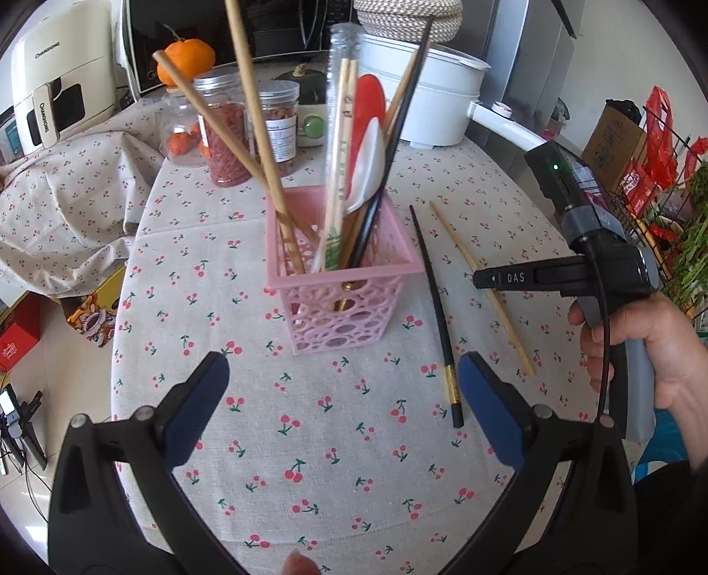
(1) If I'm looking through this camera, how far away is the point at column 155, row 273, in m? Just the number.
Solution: 0.23
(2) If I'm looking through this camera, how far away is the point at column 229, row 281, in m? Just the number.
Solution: 0.23
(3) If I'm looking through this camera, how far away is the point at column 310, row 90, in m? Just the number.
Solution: 0.32
